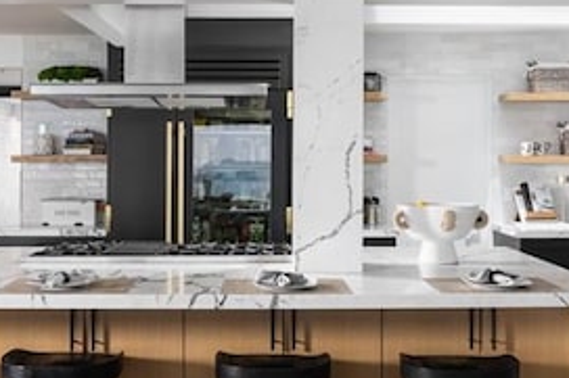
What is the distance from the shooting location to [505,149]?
20.4ft

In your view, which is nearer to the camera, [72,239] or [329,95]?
[329,95]

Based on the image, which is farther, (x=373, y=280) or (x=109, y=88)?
(x=109, y=88)

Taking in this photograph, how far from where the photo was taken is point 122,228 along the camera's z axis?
610cm

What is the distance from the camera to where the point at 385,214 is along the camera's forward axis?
6.23 meters

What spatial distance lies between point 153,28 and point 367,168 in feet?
7.83

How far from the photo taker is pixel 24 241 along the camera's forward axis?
6.23m

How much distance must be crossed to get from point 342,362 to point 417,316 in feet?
1.14

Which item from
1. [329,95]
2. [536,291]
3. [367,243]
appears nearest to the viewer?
[536,291]

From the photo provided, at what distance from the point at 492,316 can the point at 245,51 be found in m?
3.14

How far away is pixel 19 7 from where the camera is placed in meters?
5.61

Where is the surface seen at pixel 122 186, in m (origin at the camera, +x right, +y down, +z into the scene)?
(-1.17, -0.02, 6.09)

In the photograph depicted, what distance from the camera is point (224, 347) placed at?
3341mm

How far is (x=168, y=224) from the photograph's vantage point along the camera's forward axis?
6.02m

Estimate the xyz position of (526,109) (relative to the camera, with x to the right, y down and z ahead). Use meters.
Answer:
(1.78, -0.59, 6.19)

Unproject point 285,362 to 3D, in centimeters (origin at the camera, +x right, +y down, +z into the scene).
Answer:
(0, 62, 302)

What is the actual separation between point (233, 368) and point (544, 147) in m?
3.98

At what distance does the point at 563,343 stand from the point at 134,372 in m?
1.69

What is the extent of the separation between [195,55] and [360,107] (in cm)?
243

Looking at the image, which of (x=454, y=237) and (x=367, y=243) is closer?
(x=454, y=237)

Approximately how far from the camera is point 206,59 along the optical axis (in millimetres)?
5885

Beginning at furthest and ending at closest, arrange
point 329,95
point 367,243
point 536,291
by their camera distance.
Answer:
point 367,243
point 329,95
point 536,291

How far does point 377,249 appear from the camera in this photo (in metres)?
4.40
